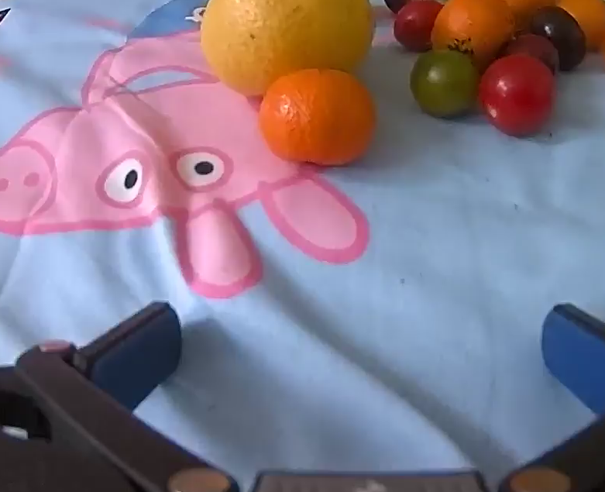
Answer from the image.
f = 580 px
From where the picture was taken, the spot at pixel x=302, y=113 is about 18 cm away.
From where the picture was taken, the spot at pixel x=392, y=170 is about 20 cm away.
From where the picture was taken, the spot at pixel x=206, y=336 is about 15 cm away.
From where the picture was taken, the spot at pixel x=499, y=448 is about 13 cm away.
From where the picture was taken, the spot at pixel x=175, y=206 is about 19 cm away.
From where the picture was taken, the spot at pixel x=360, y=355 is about 15 cm away.
